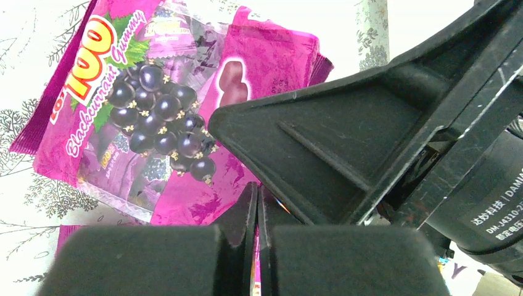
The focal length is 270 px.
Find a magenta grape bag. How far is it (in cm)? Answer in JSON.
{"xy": [158, 65], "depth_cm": 15.8}
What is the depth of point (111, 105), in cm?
15.8
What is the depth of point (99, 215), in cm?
21.7
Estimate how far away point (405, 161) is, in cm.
8.2
